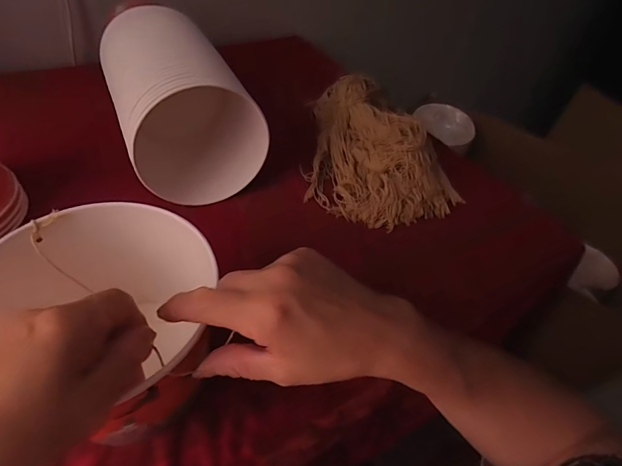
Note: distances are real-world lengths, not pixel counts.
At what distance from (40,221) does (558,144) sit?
3.458 feet

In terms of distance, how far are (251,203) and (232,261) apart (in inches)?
4.42

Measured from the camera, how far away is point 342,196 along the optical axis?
1.738ft

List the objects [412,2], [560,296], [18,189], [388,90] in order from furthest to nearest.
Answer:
[388,90], [412,2], [560,296], [18,189]

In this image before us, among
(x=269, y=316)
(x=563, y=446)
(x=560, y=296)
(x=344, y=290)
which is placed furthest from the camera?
(x=560, y=296)

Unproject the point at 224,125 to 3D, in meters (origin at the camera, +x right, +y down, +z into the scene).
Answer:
(-0.129, -0.160, 0.553)

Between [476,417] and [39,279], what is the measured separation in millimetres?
330

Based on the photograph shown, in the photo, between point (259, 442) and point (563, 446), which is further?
point (259, 442)

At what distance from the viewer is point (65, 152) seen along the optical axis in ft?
2.404

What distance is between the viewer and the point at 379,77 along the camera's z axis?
4.566 feet

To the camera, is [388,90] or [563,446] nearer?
[563,446]

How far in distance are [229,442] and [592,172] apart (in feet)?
2.786

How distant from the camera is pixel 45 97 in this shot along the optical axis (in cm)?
70.4

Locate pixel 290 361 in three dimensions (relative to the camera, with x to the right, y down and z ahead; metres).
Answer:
(-0.012, 0.073, 0.213)

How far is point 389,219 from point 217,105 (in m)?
0.297

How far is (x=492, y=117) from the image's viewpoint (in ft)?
3.569

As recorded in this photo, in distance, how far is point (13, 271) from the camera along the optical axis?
261 mm

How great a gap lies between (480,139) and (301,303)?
1.151 m

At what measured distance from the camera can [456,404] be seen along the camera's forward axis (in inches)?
10.10

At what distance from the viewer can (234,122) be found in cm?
54.8

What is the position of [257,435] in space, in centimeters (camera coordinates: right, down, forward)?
(-4.6, 17.4, 32.2)

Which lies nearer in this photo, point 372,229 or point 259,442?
point 259,442

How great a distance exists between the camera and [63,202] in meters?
0.729
